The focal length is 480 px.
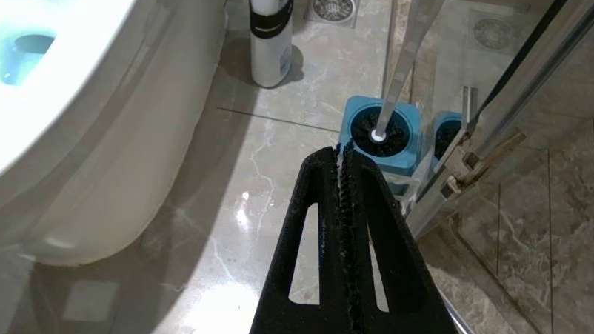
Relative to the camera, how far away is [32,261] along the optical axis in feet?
2.320

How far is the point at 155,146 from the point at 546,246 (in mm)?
610

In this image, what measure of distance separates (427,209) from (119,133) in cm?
36.6

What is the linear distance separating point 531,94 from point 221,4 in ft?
2.446

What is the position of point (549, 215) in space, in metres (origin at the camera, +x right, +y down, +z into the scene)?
(0.405, 0.078, 0.765)

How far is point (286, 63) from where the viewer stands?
833mm

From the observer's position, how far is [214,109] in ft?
2.736

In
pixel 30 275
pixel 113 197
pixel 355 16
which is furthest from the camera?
pixel 355 16

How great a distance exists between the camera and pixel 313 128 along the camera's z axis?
2.726 feet

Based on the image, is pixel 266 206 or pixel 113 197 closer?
pixel 113 197

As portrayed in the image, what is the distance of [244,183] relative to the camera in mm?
774

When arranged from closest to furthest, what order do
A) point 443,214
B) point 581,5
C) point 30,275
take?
point 581,5, point 443,214, point 30,275

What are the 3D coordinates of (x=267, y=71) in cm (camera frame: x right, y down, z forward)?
(-5.2, -16.3, 82.2)

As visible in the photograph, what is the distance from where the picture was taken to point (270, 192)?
77.1 cm

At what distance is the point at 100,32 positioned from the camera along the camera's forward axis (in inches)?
15.11

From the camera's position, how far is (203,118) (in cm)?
82.4

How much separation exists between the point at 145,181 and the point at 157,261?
0.125 metres

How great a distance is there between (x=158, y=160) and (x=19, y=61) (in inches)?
8.57

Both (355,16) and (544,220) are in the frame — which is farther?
(355,16)

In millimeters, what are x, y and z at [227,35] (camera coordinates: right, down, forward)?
(-132, -249, 911)

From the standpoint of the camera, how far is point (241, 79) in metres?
0.866

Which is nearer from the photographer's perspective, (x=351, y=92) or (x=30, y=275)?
(x=30, y=275)

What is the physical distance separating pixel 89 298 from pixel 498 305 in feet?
1.975
